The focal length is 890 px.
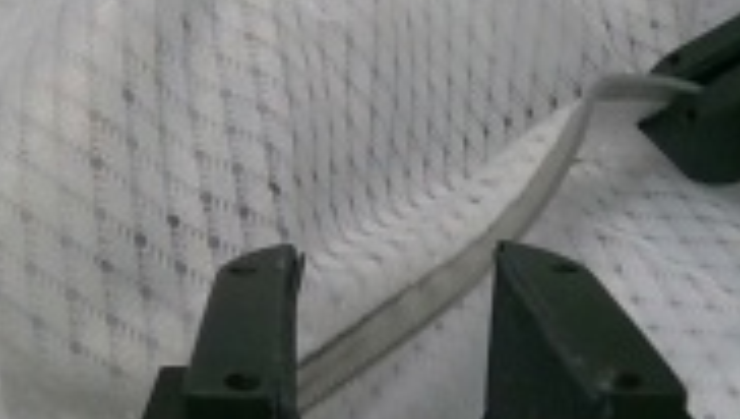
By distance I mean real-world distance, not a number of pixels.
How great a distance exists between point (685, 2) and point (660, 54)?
0.049 ft

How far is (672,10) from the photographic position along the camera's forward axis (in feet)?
0.713

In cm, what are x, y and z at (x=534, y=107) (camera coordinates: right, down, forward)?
(3.6, -2.2, 20.1)

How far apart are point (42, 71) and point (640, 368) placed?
116 millimetres

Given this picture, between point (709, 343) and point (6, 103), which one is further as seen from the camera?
point (709, 343)

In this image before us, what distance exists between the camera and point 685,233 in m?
0.196

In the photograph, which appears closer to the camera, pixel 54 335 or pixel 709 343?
pixel 54 335

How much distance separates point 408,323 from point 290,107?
47 millimetres

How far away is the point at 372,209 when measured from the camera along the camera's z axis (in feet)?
0.586

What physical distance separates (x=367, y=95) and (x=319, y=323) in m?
0.048

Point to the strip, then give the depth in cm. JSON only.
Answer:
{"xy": [376, 331], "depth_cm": 16.5}

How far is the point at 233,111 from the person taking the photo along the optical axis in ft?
0.531

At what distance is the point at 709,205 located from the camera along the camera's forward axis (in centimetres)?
20.2

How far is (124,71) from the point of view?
0.154 meters

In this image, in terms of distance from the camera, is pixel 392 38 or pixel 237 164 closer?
pixel 237 164

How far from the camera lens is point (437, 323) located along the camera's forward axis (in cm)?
17.7

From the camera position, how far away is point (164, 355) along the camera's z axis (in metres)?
0.152

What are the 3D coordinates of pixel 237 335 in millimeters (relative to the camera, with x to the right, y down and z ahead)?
(-13, 12, 83)
